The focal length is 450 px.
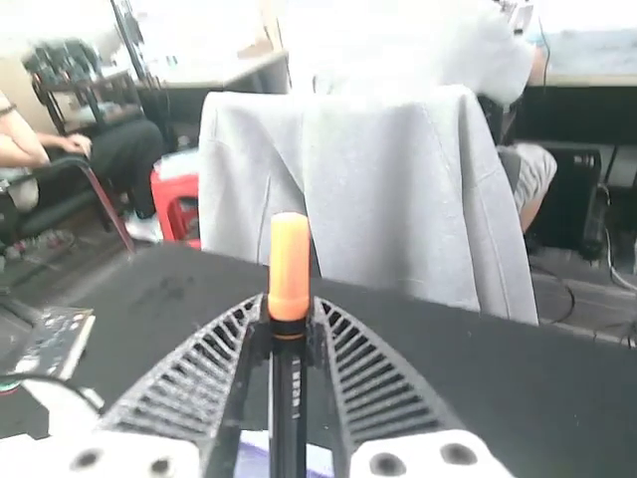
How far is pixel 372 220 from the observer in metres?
0.71

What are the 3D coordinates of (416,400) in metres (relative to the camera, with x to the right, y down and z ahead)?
(0.021, 0.033, 0.091)

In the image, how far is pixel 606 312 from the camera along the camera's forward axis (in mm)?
1353

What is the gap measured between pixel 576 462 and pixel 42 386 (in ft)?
2.10

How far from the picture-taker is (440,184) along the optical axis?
2.112 feet

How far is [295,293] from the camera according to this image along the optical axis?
0.426 ft

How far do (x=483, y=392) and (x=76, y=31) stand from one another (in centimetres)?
269.4

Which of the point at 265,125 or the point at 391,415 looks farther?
the point at 265,125

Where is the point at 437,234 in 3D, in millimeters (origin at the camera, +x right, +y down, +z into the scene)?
(186, 2, 674)

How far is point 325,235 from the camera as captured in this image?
73.8 centimetres

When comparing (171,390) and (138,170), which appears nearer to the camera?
(171,390)

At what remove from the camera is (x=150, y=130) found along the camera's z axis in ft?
7.35

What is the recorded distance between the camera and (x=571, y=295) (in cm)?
143.8

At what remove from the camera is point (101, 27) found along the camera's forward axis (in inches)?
98.07

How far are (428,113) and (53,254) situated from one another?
2.32 m

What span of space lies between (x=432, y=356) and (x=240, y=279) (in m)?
0.34

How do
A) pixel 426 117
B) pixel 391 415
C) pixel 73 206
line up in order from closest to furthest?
pixel 391 415 → pixel 426 117 → pixel 73 206

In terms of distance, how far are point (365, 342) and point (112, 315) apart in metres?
0.70

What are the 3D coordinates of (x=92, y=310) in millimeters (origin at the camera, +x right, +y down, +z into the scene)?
(-360, 125, 740)

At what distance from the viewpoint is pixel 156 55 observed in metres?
2.55

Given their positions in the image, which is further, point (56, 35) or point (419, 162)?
point (56, 35)

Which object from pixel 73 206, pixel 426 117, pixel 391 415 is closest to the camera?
pixel 391 415

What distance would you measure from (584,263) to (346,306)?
1268 millimetres
